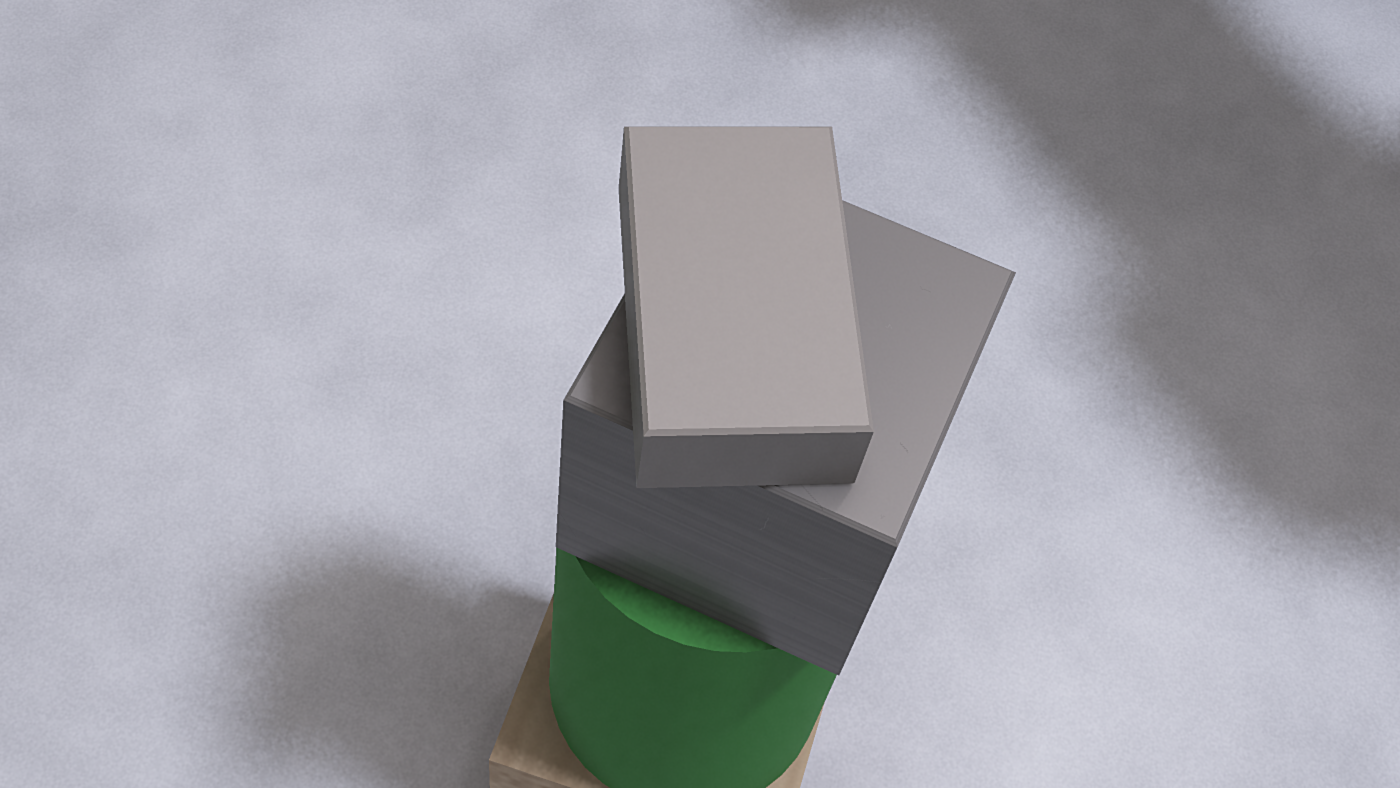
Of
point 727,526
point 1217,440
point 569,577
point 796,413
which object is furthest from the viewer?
point 1217,440

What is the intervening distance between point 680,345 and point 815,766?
18.1cm

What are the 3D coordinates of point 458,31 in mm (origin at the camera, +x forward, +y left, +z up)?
(431, 59, 89)

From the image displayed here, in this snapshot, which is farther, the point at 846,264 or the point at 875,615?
the point at 875,615

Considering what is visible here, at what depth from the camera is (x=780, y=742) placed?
27.0cm

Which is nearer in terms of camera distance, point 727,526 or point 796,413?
point 796,413

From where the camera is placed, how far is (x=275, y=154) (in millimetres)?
408

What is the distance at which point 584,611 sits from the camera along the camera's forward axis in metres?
0.24

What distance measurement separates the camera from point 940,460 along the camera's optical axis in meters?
0.38

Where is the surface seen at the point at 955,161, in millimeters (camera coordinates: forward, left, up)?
(426, -62, 56)

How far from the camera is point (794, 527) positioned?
0.20 metres

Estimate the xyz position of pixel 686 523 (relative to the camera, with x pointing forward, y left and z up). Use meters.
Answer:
(0.210, 0.002, -0.015)

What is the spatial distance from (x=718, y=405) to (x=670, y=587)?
0.05m

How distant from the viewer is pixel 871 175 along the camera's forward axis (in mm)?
421

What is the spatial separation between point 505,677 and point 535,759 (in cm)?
6.1

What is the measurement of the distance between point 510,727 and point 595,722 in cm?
2.9

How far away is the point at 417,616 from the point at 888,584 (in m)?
0.10

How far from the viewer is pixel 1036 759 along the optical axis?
0.35 metres

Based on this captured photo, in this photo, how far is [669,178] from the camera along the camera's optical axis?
19.7 centimetres

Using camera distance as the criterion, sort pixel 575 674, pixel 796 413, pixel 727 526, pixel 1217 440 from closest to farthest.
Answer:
pixel 796 413 < pixel 727 526 < pixel 575 674 < pixel 1217 440

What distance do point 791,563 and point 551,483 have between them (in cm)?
17.2

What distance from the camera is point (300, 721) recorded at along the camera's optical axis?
34.2 centimetres

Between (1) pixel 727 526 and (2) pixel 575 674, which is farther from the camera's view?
(2) pixel 575 674
